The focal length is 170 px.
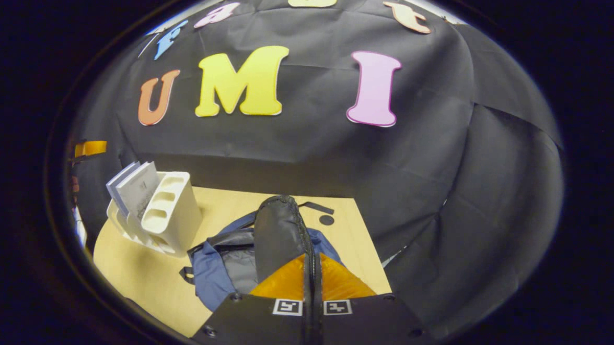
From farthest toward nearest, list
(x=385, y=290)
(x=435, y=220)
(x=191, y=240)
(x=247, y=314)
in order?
(x=435, y=220) → (x=191, y=240) → (x=385, y=290) → (x=247, y=314)

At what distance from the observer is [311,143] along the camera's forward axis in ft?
1.902

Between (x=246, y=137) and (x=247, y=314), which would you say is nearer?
(x=247, y=314)

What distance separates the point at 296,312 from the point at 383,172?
62.5 centimetres

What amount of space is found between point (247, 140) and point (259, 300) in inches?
23.77

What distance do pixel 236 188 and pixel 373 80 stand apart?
71.4 centimetres

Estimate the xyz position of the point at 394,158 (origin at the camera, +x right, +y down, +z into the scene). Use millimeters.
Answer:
(313, -67, 563)

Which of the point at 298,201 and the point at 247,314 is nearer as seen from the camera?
the point at 247,314

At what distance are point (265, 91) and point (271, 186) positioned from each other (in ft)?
1.380

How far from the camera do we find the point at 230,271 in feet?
1.155

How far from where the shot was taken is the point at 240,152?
2.016ft

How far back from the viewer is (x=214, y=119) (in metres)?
0.566

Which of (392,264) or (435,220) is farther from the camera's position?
(392,264)

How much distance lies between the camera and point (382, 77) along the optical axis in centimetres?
43.3

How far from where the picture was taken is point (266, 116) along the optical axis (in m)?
0.550

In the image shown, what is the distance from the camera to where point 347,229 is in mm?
558

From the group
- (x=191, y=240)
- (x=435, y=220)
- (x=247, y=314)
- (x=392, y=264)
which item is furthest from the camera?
(x=392, y=264)

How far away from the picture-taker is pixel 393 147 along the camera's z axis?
546 mm

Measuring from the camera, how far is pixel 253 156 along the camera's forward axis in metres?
0.617

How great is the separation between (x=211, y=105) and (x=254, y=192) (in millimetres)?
458

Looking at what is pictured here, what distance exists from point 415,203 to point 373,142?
1.129 ft

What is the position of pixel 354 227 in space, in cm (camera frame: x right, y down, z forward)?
(17.1, 21.8, 57.0)

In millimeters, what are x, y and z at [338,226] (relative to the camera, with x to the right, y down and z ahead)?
(113, 212, 572)
